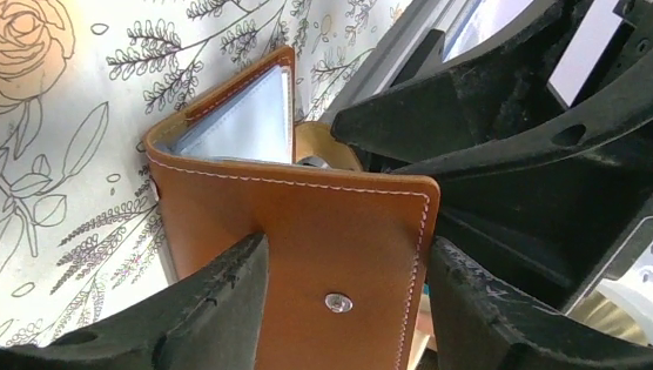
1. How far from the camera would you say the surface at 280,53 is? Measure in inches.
Around 7.5 in.
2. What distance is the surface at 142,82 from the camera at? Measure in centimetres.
Around 13.7 cm.
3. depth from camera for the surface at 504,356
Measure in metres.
Around 0.067 m.
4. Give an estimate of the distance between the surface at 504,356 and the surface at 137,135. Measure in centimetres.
Around 11.4 cm.
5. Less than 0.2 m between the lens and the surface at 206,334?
Yes.
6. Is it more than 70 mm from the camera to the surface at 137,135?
Yes.
